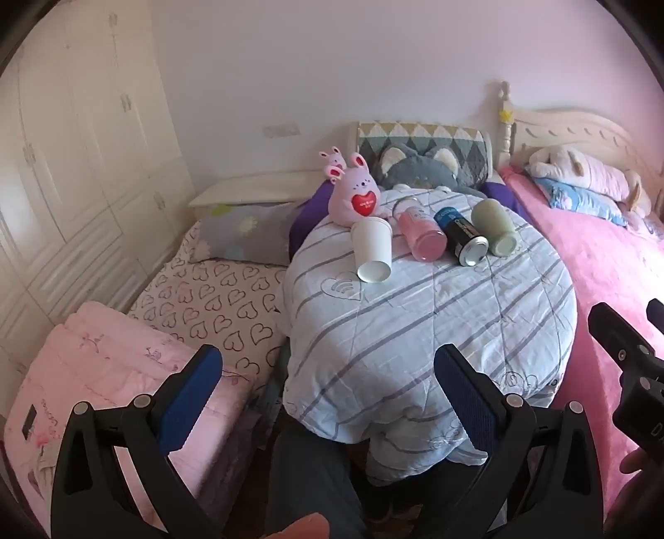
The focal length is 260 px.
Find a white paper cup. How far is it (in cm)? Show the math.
Position in the image: (372, 232)
Edges: (371, 216), (371, 282)
Size in the image = 282 - 216 = 66 px
True size ≈ 10.9 cm
Distance = focal length * true size / size in the image = 260 * 10.9 / 66 = 42.9 cm
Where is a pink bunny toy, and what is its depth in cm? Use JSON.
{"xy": [356, 195], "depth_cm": 48.4}
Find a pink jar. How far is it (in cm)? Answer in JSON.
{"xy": [425, 238], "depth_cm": 38.9}
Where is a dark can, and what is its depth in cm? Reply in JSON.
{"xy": [469, 244], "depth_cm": 36.8}
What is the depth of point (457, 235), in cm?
39.0
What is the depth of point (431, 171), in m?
0.98
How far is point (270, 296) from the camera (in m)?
1.01
